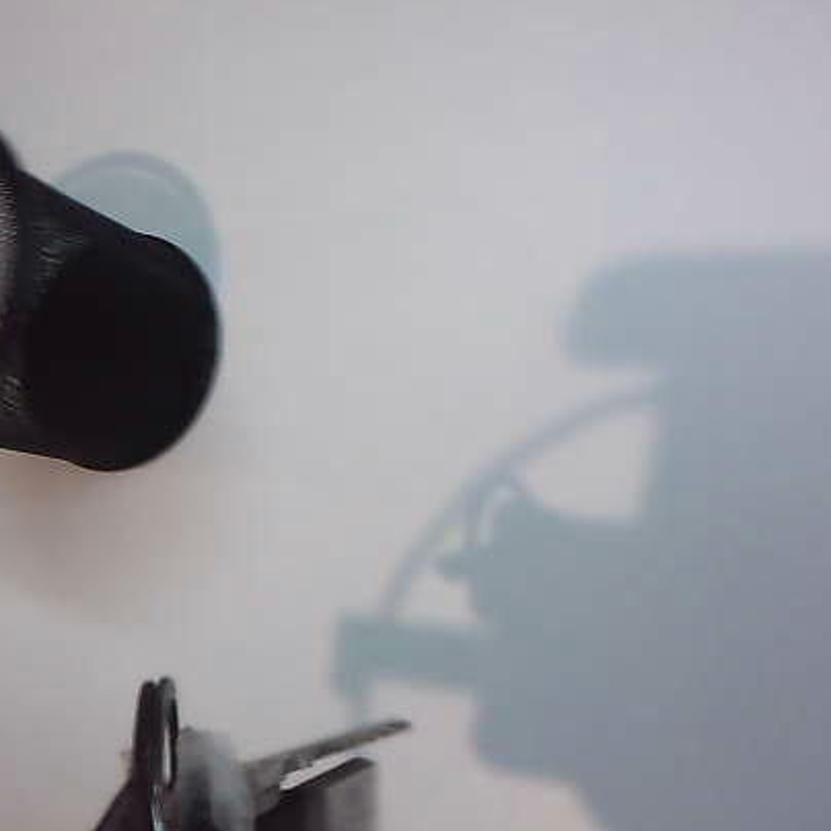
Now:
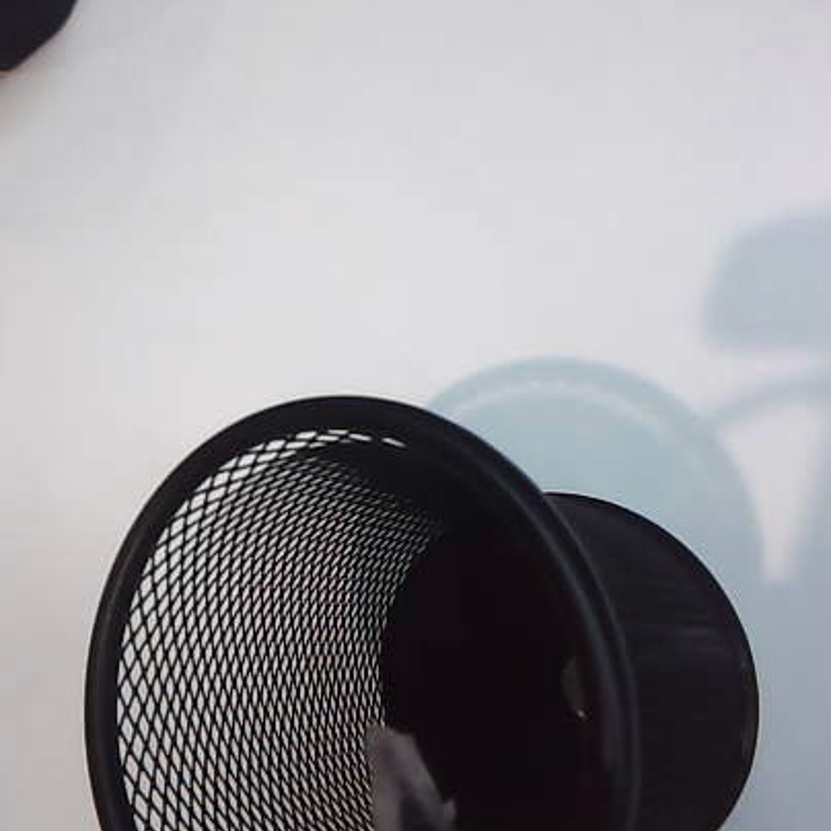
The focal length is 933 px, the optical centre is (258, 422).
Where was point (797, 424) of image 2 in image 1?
[232, 167]
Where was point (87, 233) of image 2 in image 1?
out of view
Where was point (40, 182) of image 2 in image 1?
out of view
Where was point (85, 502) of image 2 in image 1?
out of view
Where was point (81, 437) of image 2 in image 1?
out of view
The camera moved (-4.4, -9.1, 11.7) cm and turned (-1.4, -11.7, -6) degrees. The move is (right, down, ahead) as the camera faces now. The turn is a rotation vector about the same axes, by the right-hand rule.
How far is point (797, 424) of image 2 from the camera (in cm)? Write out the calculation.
Match in image 1: (232, 167)
Lens distortion: small
Without the rotation = (232, 167) rotated by (1.4, 11.7, 6) degrees = (453, 146)
Shift in x = 453 − 797 = -344 px
Pixels from centre = 453 − 258 = 195 px
Depth = (focal length × move right − pixels from centre × move ahead) ÷ shift = (933 × (-4.4) − 195 × 11.7) ÷ (-344) = (-4105.2 − 2281.5) ÷ (-344) = -6386.7 ÷ (-344) = 18.6 cm
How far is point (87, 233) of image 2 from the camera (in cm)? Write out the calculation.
Match in image 1: out of view, so can't triangulate
Depth by eye ≈ 34.0 cm
